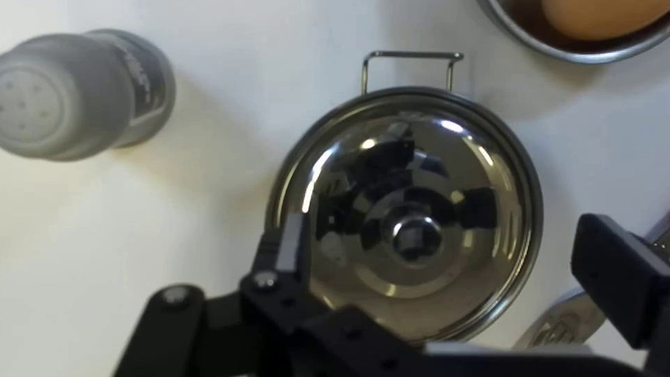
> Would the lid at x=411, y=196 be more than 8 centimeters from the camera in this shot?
Yes
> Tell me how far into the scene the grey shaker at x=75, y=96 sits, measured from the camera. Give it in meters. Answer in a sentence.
Measured from the camera, the grey shaker at x=75, y=96 is 0.137 meters away.
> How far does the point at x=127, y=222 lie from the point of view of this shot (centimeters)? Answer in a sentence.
The camera sees the point at x=127, y=222 at a depth of 21.4 centimeters.
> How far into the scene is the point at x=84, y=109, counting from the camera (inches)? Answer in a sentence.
In camera coordinates, the point at x=84, y=109 has a depth of 5.5 inches.
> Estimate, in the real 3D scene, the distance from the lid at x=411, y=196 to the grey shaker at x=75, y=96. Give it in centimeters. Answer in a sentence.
A string stretched from the lid at x=411, y=196 to the grey shaker at x=75, y=96 would measure 10.7 centimeters.
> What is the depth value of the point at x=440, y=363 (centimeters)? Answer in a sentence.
The point at x=440, y=363 is at a depth of 8.5 centimeters.
